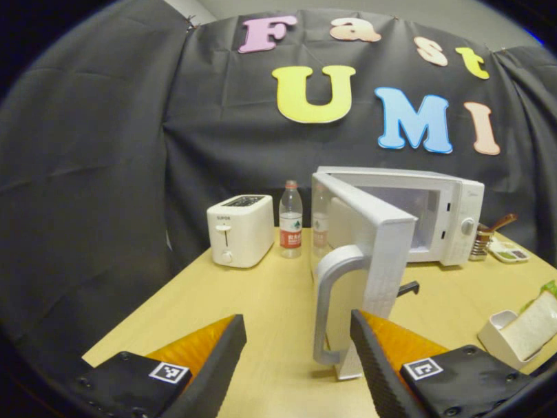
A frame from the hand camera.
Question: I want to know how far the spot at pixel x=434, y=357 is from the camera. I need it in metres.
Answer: Roughly 0.056 metres from the viewpoint.

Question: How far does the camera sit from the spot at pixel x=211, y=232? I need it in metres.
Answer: Its depth is about 0.557 metres.

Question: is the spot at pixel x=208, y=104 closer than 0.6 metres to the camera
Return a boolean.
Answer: False

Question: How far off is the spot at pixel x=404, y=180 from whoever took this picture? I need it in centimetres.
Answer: That's 43.2 centimetres.

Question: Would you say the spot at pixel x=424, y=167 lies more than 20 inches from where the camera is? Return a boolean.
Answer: True

